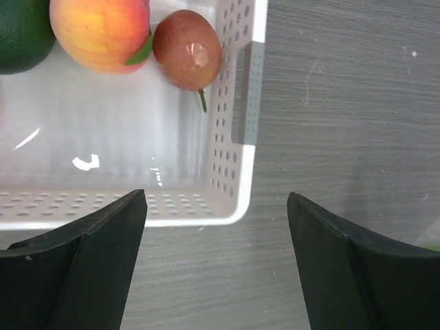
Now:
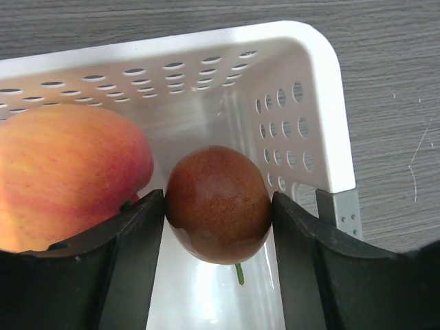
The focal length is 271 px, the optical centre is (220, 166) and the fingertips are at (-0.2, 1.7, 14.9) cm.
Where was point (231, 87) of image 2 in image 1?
[209, 3]
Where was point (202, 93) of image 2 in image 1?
[188, 0]
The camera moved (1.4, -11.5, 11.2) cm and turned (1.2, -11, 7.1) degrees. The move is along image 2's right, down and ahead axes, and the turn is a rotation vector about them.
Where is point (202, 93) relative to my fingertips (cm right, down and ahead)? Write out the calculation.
Match in image 1: (188, 0)
Lens distortion: small
Corrected for the turn = (188, 0) rotated by (-1.2, 11, -7.1) degrees = (221, 11)
Parallax in y = 11 − 93 = -82 px
Pixels from centre = 11 − 166 = -155 px
Depth = (focal length × move down − pixels from centre × move ahead) ÷ parallax = (271 × (-11.5) − (-155) × 11.2) ÷ (-82) = (-3116.5 − (-1736)) ÷ (-82) = -1380.5 ÷ (-82) = 16.8 cm
Right of the camera = (x − centre x) × depth ÷ focal length = (202 − 220) × 16.8 ÷ 271 = -1.1 cm
Down from the camera = (y − centre y) × depth ÷ focal length = (93 − 166) × 16.8 ÷ 271 = -4.5 cm
From the fingertips = (right, down, depth) − fingertips = (-1.1, -4.5, 16.8) − (-0.2, 1.7, 14.9) = (-0.9, -6.2, 1.9) cm
Between the fingers? no
